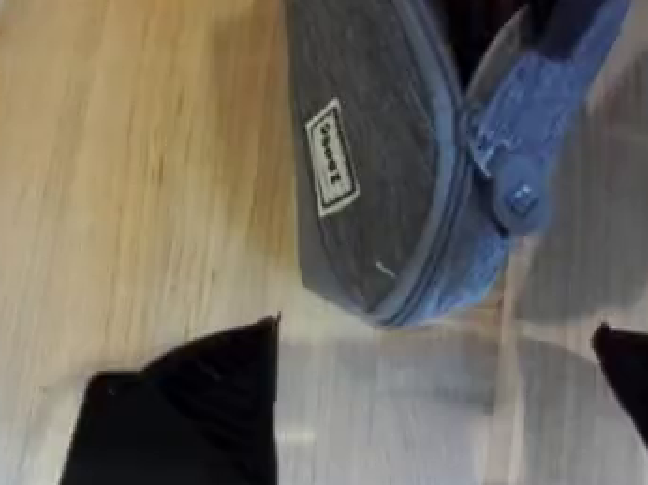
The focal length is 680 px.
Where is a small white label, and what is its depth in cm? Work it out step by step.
Location: (334, 175)
Edge pixels: (324, 107), (340, 210)
Apparent size = sqrt((340 - 324)**2 + (210 - 107)**2) = 104 px
Physical size ~ 3.7 cm
Depth = focal length * physical size / apparent size = 680 * 3.7 / 104 = 24.2 cm
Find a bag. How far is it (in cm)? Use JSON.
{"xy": [429, 141], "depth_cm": 19.7}
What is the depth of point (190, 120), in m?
0.294
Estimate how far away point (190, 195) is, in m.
0.289
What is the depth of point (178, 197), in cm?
28.9
